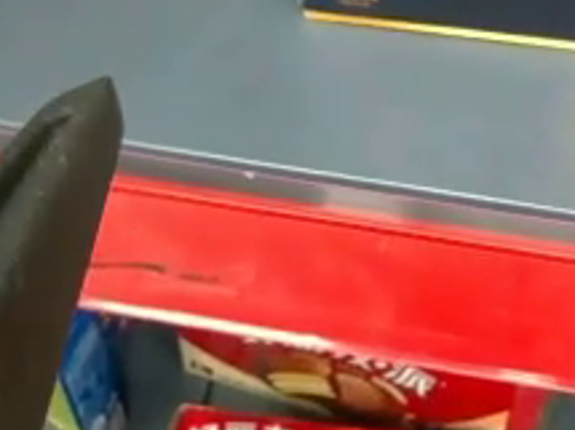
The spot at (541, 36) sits two hundred sixty-eight millimetres from the camera.
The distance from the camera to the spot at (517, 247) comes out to two hundred twenty-six millimetres.
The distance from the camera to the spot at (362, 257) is two hundred thirty-nine millimetres.
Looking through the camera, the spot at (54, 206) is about one hundred one millimetres away.
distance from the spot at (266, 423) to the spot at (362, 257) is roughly three hundred twenty millimetres
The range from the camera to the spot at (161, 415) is six hundred sixty-four millimetres.
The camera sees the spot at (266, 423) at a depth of five hundred thirty-seven millimetres.
